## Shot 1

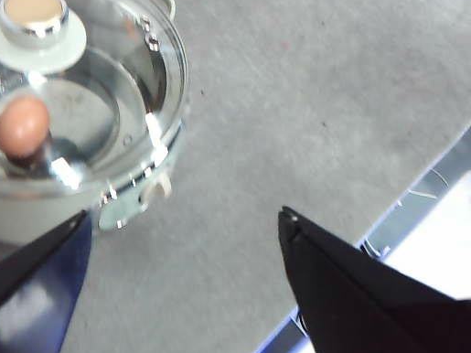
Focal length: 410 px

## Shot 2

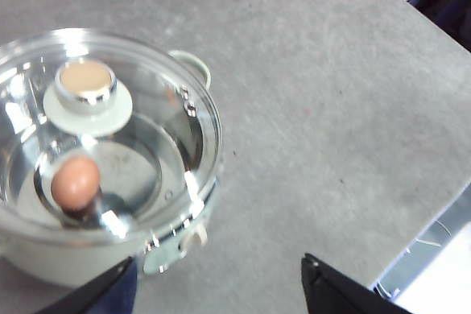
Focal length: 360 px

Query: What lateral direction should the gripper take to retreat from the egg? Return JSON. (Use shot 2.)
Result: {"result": "right"}
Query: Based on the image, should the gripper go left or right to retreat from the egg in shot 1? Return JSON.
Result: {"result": "right"}
